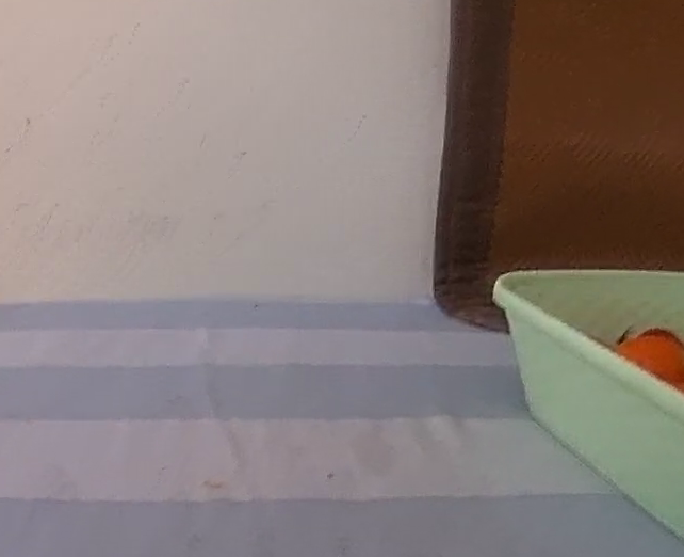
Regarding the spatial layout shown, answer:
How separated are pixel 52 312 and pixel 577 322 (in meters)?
0.296

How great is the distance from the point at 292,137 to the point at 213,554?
309 mm

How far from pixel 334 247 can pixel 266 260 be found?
4.4cm

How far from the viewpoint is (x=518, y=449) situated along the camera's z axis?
1.006ft

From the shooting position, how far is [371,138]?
494 mm

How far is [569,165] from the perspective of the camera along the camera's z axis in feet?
1.648

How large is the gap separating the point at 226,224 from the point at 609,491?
0.294m

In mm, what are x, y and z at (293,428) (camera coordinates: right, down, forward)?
(-19, 59, 309)

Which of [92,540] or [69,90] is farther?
[69,90]

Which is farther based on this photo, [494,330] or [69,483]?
[494,330]

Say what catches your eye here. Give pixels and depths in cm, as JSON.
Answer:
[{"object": "cloth", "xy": [84, 481], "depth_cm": 25.9}, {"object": "brown woven mat", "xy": [661, 76], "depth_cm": 49.4}]

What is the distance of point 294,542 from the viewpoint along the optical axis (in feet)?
0.774

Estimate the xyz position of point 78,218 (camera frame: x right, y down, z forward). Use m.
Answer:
(-0.159, -0.040, 0.470)

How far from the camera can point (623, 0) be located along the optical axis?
47.0 cm

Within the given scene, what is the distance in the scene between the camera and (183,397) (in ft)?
1.090

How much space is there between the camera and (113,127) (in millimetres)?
459

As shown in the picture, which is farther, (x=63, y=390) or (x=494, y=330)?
(x=494, y=330)

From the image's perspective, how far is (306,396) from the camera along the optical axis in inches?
13.44
